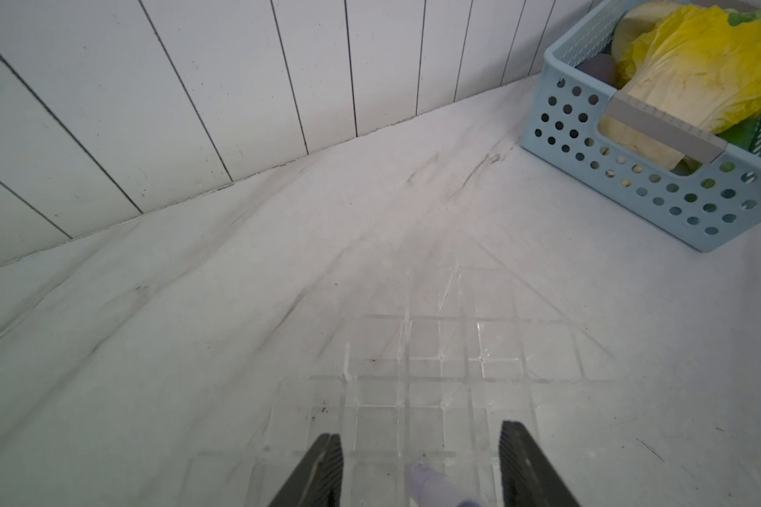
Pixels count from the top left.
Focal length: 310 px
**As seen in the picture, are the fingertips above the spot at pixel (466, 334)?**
No

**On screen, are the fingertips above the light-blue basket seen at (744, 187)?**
No

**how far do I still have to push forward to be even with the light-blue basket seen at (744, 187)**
15.0 centimeters

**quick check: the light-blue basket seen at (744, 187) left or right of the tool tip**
Right

